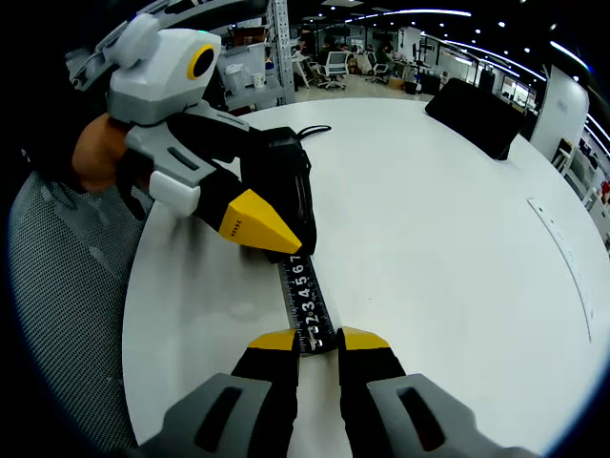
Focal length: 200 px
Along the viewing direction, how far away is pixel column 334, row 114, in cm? ~35.7 centimetres
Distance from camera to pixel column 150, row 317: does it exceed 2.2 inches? Yep
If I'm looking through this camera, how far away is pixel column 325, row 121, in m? ~0.334 metres
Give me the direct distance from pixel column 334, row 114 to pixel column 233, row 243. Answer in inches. ~13.0 inches
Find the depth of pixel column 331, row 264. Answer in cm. ~15.8 centimetres
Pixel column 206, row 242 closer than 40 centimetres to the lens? Yep
